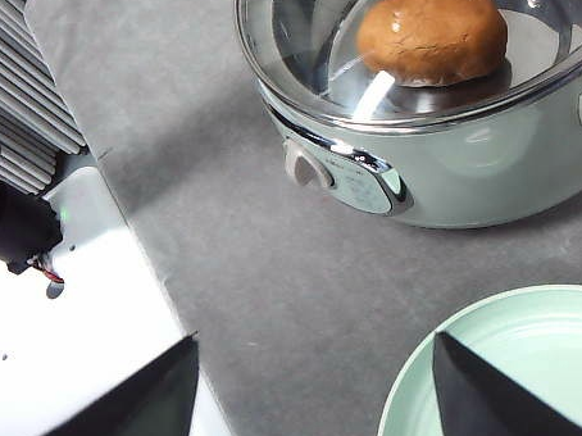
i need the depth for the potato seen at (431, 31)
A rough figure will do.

34 cm

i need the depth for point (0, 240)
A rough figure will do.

50 cm

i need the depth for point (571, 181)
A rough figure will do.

32 cm

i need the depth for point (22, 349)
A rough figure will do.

50 cm

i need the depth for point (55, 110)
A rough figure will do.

167 cm

